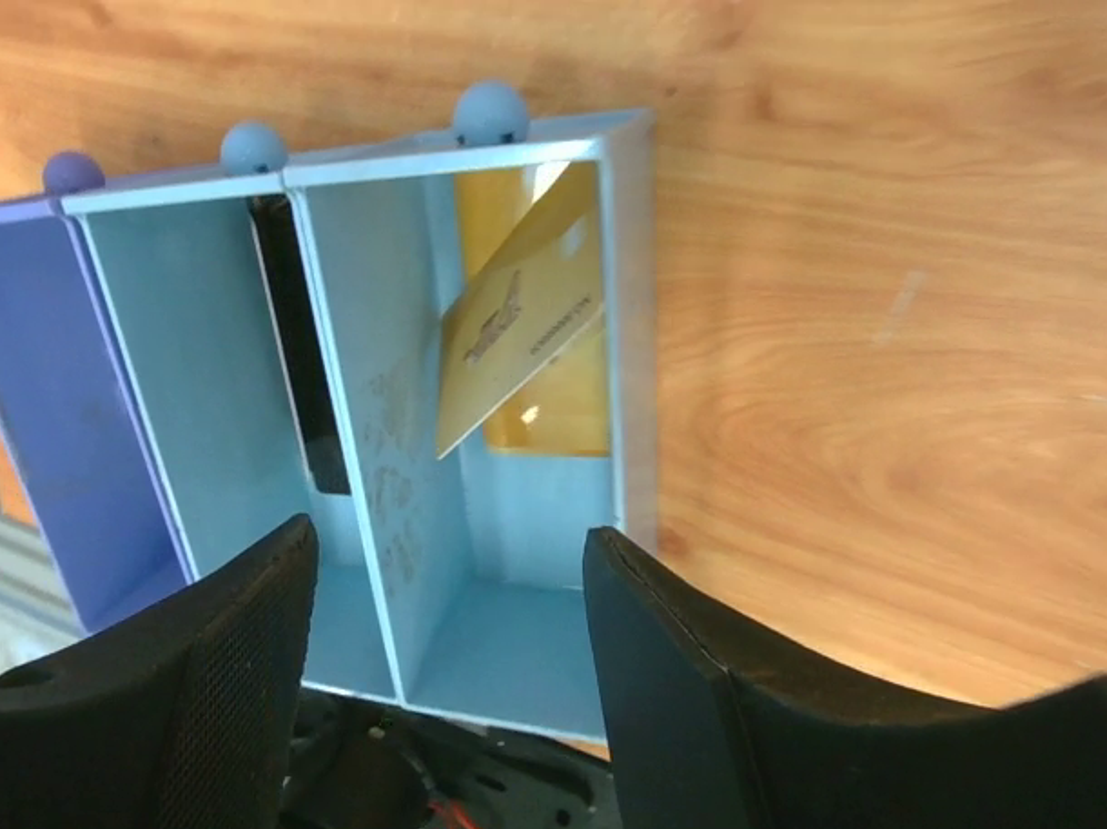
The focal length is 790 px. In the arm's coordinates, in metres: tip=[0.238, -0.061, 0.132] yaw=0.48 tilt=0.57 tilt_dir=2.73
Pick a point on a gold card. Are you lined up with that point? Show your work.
Gold card: at (527, 307)
Going straight down, the gripper lands at: (594, 361)
Gap right in the picture ≈ -0.010 m
Gap up in the picture ≈ 0.027 m
Picture right, in the arm's axes = (cos(yaw), sin(yaw)) = (cos(0.48), sin(0.48)) = (0.887, 0.462)
Picture up, in the arm's axes = (-sin(yaw), cos(yaw)) = (-0.462, 0.887)
Move = gap right × picture right + gap up × picture up = -0.010 × (0.887, 0.462) + 0.027 × (-0.462, 0.887) = (-0.021, 0.019) m
New position = tip + move = (0.238, -0.061) + (-0.021, 0.019) = (0.217, -0.042) m
Distance to move = √((-0.021)² + 0.019²) = 0.028 m
Lined up (within 0.02 m)? 0.028 ≥ 0.02, so no
